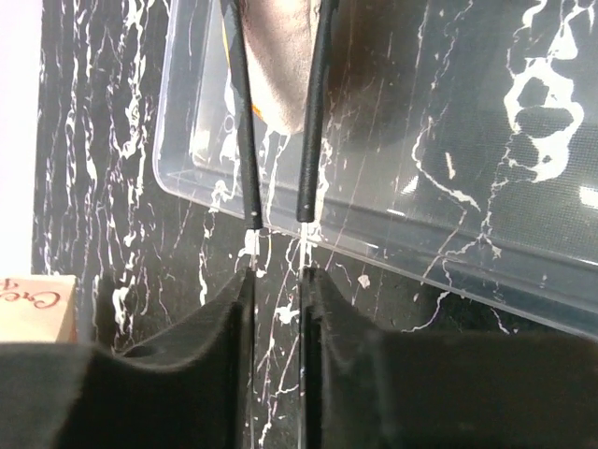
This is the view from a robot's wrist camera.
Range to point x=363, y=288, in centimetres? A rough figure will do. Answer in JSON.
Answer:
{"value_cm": 19}
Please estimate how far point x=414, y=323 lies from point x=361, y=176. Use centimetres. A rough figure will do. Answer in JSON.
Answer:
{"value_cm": 7}
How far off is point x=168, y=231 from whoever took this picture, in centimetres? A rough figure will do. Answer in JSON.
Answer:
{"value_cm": 31}
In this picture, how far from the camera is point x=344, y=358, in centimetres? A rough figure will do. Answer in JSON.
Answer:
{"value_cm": 7}
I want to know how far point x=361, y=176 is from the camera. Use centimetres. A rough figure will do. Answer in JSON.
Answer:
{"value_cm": 19}
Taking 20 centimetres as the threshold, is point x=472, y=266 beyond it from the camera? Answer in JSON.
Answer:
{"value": false}
